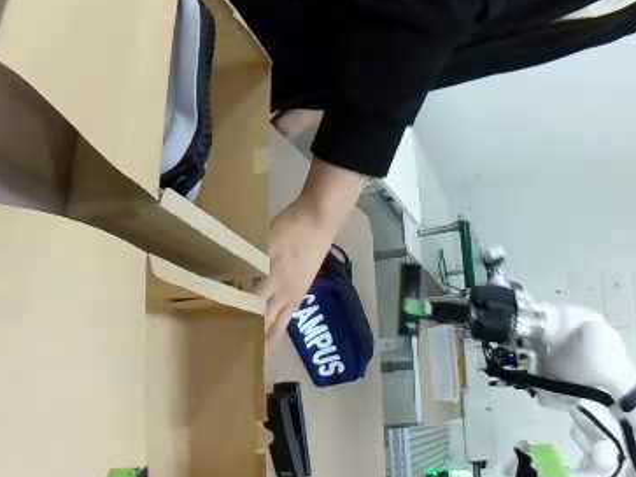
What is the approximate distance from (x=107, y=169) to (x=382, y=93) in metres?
0.287

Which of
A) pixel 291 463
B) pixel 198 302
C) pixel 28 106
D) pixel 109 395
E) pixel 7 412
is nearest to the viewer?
pixel 7 412

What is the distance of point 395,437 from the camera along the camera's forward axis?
202.4 centimetres

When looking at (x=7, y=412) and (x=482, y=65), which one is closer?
(x=7, y=412)

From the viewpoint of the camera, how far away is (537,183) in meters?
3.707

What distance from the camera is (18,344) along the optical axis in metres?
0.291

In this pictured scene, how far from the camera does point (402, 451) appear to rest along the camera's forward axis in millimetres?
1999

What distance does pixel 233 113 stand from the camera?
62.4 centimetres

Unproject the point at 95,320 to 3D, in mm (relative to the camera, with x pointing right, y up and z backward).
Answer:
(-127, -45, -344)

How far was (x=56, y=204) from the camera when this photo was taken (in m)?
0.449

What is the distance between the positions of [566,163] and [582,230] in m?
0.412

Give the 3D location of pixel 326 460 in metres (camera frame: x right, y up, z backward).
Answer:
(0.014, -0.320, -0.882)

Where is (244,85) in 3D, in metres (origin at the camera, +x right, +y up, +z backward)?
(-0.073, 0.155, -0.625)

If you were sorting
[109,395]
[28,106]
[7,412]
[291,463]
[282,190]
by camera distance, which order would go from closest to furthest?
[7,412], [109,395], [28,106], [291,463], [282,190]

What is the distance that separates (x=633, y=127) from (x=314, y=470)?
3159 mm

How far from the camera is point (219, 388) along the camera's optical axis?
565 millimetres

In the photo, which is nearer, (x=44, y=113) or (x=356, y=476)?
(x=44, y=113)

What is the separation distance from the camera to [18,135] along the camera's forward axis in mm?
419

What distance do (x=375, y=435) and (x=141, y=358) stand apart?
32.51 inches

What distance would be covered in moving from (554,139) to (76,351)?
3.514m

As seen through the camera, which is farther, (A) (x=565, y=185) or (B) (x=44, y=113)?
(A) (x=565, y=185)

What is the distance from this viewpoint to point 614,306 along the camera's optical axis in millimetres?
3348

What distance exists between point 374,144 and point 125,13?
0.310 metres
